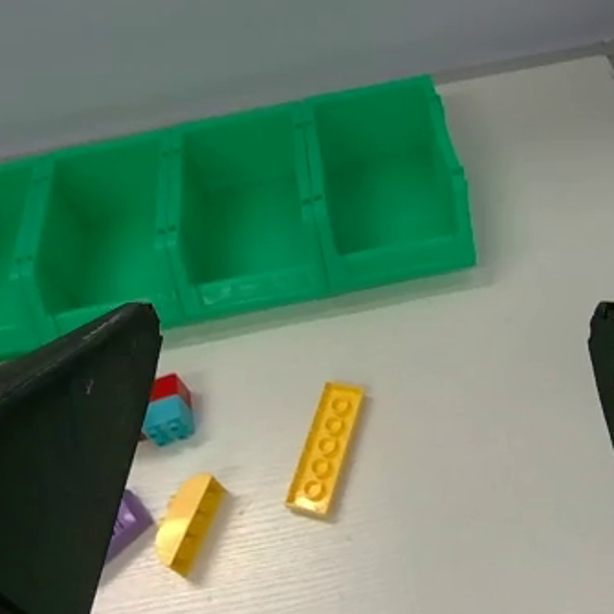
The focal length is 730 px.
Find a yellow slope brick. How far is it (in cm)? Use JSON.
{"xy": [187, 521], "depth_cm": 48.0}
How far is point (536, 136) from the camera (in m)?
0.693
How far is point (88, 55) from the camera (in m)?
0.713
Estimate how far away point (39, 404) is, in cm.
9.9
